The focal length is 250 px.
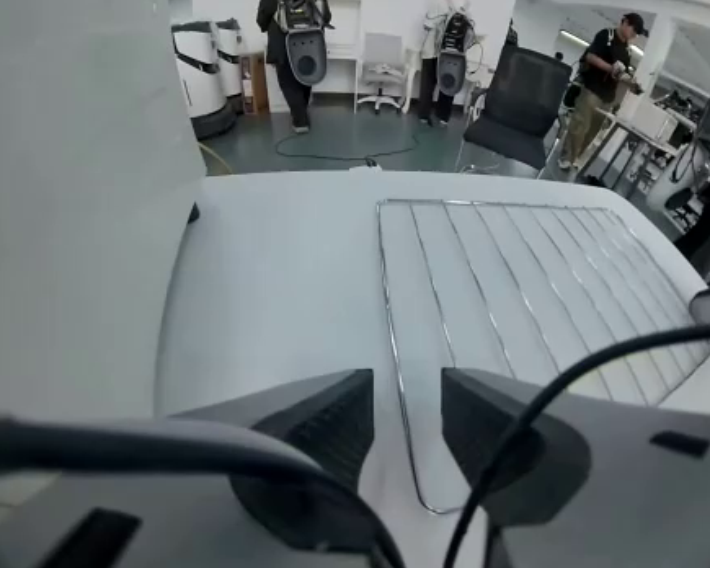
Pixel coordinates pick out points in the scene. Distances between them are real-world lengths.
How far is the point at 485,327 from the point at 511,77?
1.730 meters

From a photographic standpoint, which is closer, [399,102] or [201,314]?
[201,314]

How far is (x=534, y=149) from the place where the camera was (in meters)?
1.018

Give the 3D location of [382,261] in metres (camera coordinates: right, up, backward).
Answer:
(0.019, 0.015, -0.169)

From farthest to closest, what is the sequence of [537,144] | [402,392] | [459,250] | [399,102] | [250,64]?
[399,102] → [250,64] → [537,144] → [459,250] → [402,392]

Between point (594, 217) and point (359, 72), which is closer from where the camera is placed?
point (594, 217)

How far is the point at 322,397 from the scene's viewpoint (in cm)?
8.8

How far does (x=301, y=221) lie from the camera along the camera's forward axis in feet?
0.638

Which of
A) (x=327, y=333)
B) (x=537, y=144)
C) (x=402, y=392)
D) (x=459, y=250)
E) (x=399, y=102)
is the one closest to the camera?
(x=402, y=392)

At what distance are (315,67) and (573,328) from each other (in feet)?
7.565

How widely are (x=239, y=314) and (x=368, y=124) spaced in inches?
101.35

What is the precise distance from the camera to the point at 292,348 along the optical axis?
13.9cm

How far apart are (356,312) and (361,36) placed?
3283 millimetres

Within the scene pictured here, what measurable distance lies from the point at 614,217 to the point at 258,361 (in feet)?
1.300

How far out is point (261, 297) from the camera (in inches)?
6.20

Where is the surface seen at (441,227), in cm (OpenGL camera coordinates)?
(7.0, 4.5, -18.7)

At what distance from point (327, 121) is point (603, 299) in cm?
269.3

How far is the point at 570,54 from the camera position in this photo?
1.945 m

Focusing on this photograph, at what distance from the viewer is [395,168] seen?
5.501 ft

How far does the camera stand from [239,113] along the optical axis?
235.5 cm

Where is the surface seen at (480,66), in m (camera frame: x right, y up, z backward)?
(1.433, 2.637, -1.999)

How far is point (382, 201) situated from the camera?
20.6 cm

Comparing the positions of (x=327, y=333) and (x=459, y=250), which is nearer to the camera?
(x=327, y=333)
